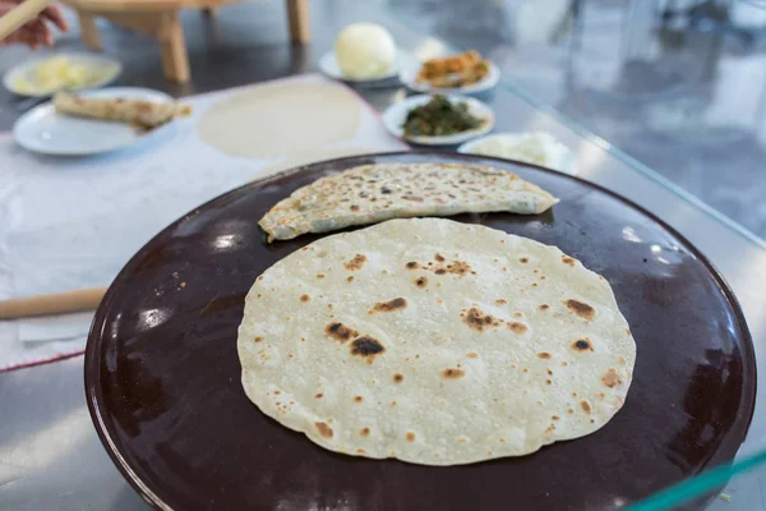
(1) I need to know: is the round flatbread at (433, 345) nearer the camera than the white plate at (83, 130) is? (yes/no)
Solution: yes
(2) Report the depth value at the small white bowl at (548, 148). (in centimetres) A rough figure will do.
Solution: 113 centimetres
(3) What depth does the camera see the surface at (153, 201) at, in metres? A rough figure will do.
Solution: 1.14 metres
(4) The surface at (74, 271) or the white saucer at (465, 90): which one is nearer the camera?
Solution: the surface at (74, 271)
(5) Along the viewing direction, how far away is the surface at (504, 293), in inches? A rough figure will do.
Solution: 33 inches
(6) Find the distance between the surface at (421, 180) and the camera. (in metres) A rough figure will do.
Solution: 0.94 metres
